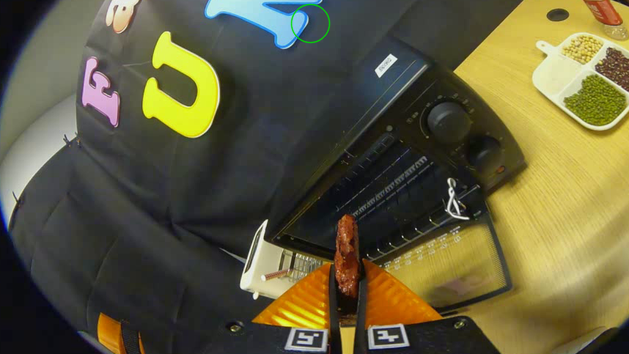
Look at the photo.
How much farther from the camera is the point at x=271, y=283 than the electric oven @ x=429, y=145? Roughly 31.2 centimeters
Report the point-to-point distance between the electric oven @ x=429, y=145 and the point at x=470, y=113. Roughly 4.8 centimeters
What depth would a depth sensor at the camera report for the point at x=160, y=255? Roughly 97.3 centimeters
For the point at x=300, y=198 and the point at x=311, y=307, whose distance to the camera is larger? The point at x=300, y=198
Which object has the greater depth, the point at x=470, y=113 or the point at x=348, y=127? The point at x=348, y=127
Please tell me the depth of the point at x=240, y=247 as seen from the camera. Roughly 95.1 centimeters
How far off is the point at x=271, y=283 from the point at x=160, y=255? Roughly 87.8 centimeters
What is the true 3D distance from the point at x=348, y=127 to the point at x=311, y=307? Roughly 18.0 centimeters
